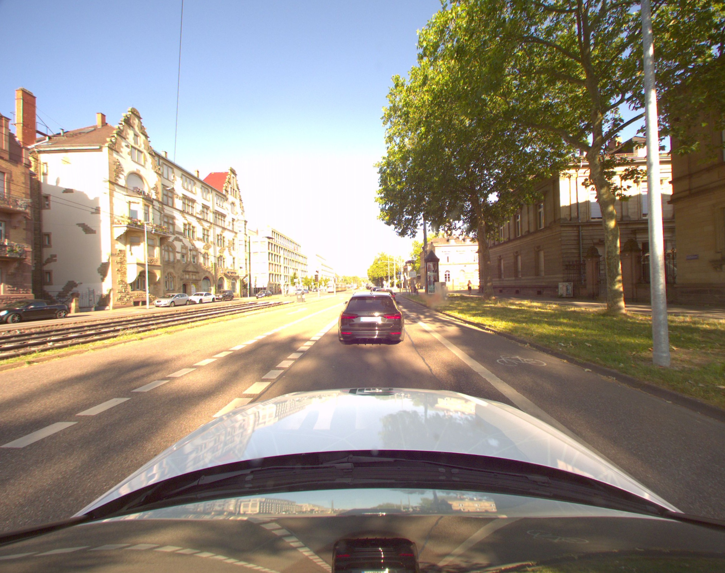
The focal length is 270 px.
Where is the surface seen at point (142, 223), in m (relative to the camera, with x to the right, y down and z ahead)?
(-24.56, -6.59, 29.57)

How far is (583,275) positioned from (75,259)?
45347 millimetres

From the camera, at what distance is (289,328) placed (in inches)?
403

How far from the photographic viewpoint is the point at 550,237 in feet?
69.1

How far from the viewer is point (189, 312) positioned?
20.5 meters

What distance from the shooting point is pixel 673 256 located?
1272cm

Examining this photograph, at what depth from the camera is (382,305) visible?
23.2ft

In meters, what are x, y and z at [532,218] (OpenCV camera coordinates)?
(14.38, -5.71, 23.69)

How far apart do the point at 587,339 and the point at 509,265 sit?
23650 mm

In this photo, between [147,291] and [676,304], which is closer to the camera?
[676,304]

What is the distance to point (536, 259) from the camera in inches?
910

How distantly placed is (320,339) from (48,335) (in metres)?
11.0

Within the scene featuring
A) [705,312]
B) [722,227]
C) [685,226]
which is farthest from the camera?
[685,226]

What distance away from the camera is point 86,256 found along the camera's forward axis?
27009 mm

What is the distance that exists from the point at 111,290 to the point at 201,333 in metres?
26.4

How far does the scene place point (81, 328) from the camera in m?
13.0

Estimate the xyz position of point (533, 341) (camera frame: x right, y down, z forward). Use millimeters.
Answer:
(4148, 1404, 6785)

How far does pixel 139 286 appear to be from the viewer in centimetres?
3054

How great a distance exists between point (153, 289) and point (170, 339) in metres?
30.7

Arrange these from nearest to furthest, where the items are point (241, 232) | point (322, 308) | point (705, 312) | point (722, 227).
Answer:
1. point (705, 312)
2. point (722, 227)
3. point (322, 308)
4. point (241, 232)

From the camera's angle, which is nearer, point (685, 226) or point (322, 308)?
point (685, 226)

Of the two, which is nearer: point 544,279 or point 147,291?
point 544,279

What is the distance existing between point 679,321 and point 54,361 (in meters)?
15.8
